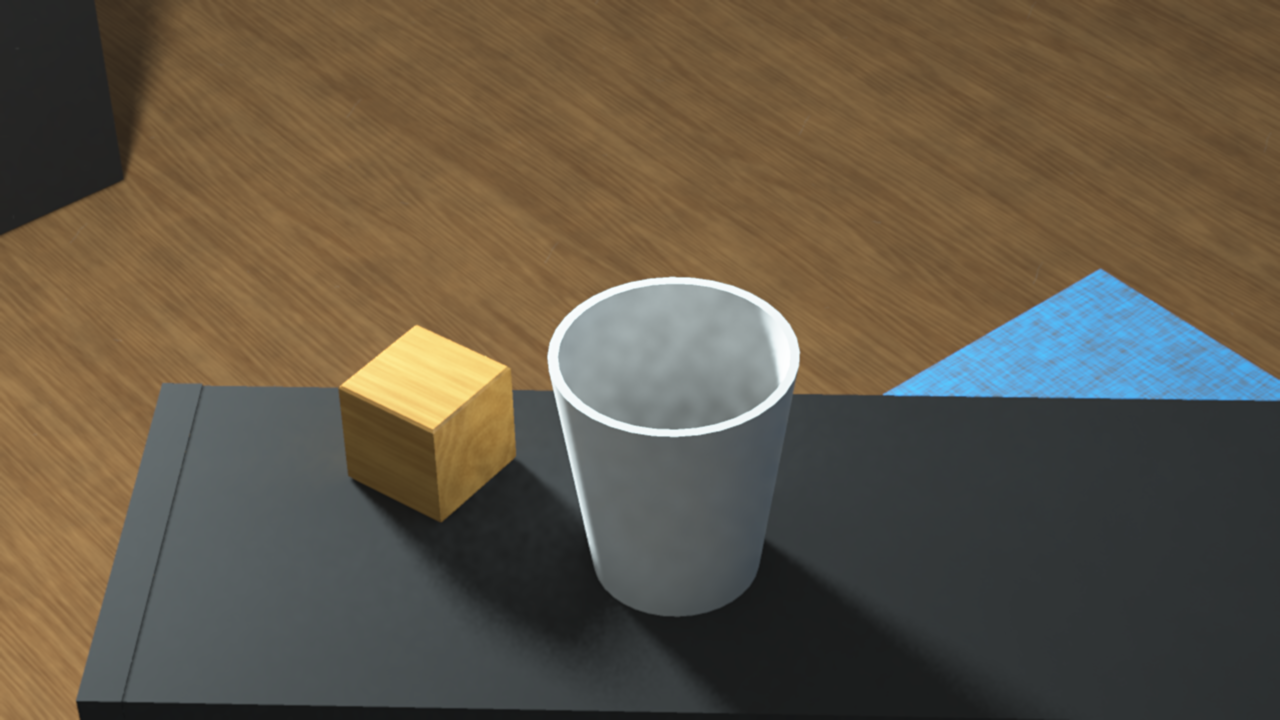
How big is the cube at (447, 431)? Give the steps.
Actual size ≈ 6.4 cm
Opposite edges: (347, 381), (508, 461)
Size in the image = √((508 − 347)² + (461 − 381)²) = 180 px
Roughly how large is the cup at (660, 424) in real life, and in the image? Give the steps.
Actual size ≈ 10.7 cm
Opposite edges: (625, 603), (689, 278)
Size in the image = √((689 − 625)² + (603 − 278)²) = 331 px
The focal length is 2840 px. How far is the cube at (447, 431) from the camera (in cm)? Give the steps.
Depth = focal length × actual size ÷ size in the image = 2840 × 6.4 ÷ 180 = 101.0 cm
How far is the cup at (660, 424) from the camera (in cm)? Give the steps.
Depth = focal length × actual size ÷ size in the image = 2840 × 10.7 ÷ 331 = 91.8 cm
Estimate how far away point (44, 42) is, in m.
2.95
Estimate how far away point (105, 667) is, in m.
0.91
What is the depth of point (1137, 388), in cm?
176.8
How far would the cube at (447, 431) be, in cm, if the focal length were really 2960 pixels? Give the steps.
Depth = focal length × actual size ÷ size in the image = 2960 × 6.4 ÷ 180 = 105.2 cm
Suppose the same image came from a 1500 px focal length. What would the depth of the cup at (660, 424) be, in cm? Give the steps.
Depth = focal length × actual size ÷ size in the image = 1500 × 10.7 ÷ 331 = 48.5 cm
